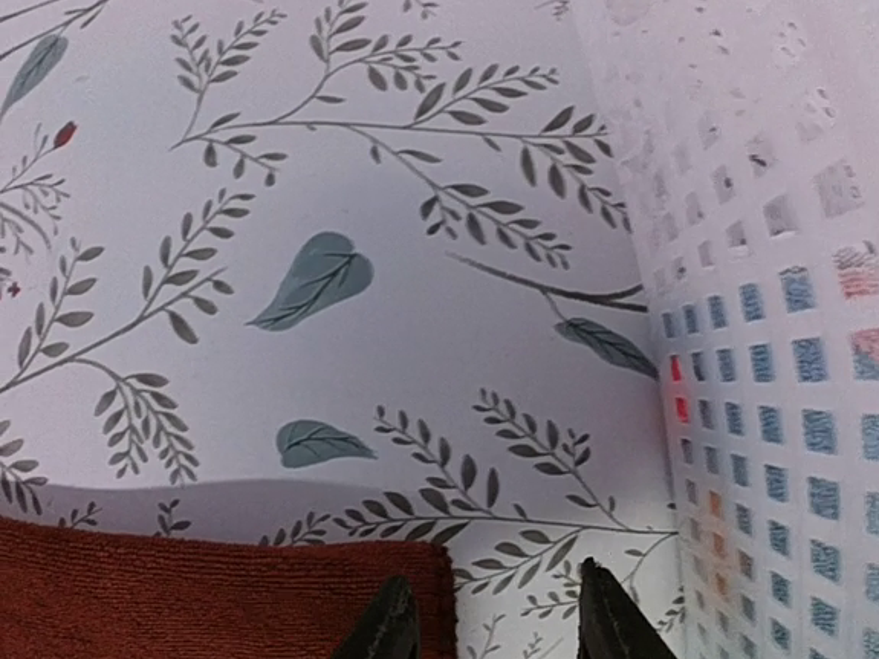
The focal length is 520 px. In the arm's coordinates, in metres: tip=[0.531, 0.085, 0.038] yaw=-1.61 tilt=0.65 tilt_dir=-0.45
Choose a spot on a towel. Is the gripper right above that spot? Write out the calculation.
Towel: at (107, 613)
Spot straight below the gripper: (462, 554)
Gap right in the image ≈ -0.092 m
Gap up in the image ≈ -0.017 m
Image right, in the arm's axes = (cos(yaw), sin(yaw)) = (cos(-1.61), sin(-1.61)) = (-0.039, -0.999)
Image up, in the arm's axes = (-sin(yaw), cos(yaw)) = (0.999, -0.039)
Move = gap right × image right + gap up × image up = -0.092 × (-0.039, -0.999) + (-0.017) × (0.999, -0.039) = (-0.013, 0.093) m
New position = tip + move = (0.531, 0.085) + (-0.013, 0.093) = (0.518, 0.178) m
Distance to move = √((-0.013)² + 0.093²) = 0.094 m
Lined up (within 0.02 m)? 0.094 ≥ 0.02, so no
